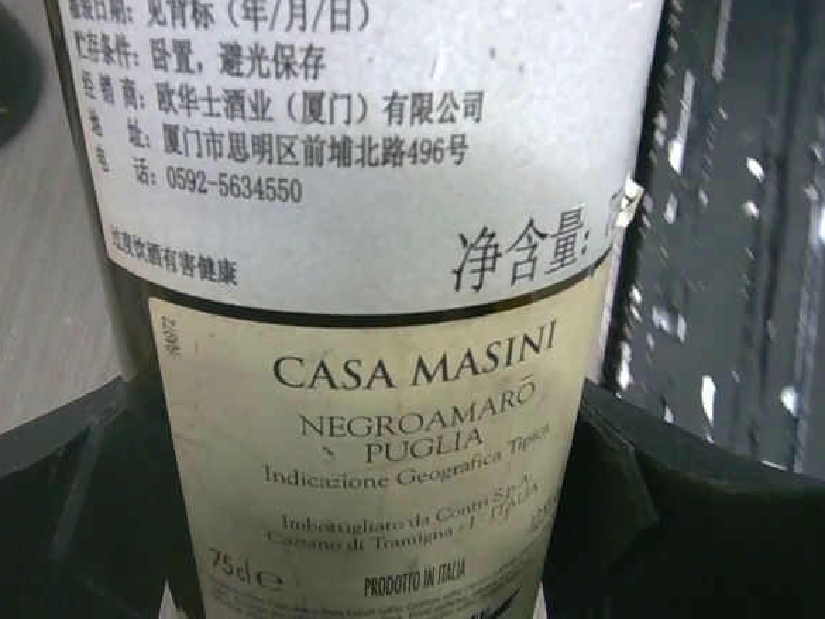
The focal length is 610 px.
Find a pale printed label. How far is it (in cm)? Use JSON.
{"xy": [374, 442], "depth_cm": 6.7}
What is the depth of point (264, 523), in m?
0.07
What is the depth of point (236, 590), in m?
0.08
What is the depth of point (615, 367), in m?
0.22
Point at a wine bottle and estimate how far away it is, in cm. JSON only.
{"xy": [353, 105], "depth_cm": 5.0}
